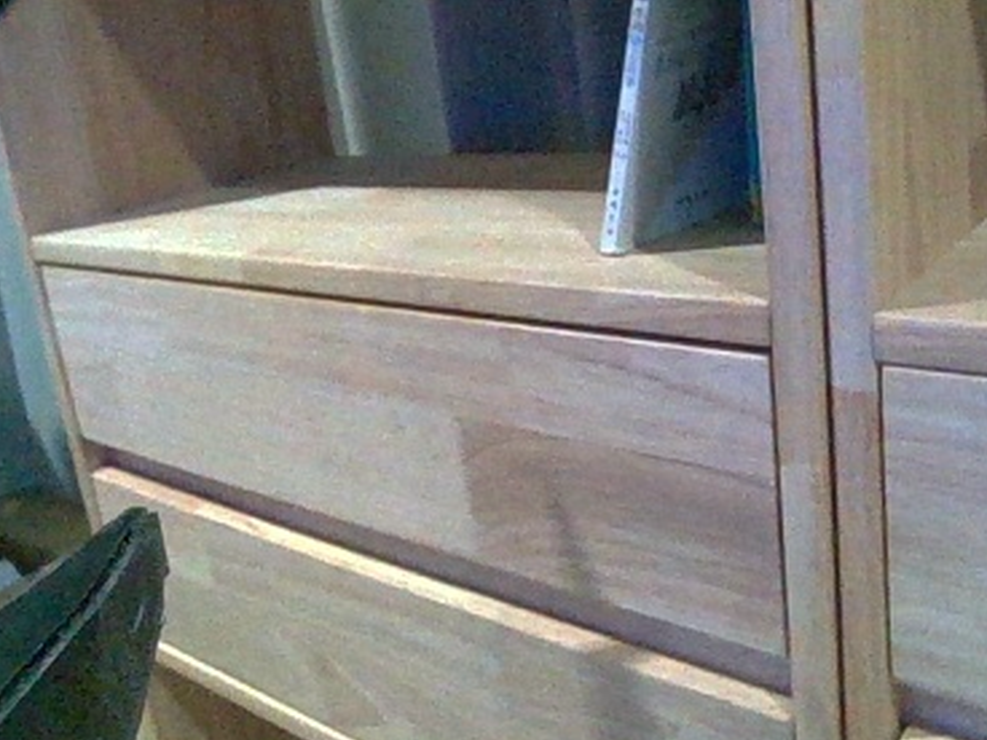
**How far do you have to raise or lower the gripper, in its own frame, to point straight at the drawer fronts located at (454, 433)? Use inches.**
Shift 9.9 in down.

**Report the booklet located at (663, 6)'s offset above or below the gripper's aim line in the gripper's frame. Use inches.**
Go 1.7 in down.

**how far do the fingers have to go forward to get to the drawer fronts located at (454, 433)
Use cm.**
Looks like 35.8 cm.

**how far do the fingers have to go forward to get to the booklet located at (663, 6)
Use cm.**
Looks like 37.1 cm.

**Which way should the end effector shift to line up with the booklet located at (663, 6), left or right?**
Right, I think.

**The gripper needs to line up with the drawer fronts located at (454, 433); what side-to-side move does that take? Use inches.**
Roughly 1.4 in to the left.

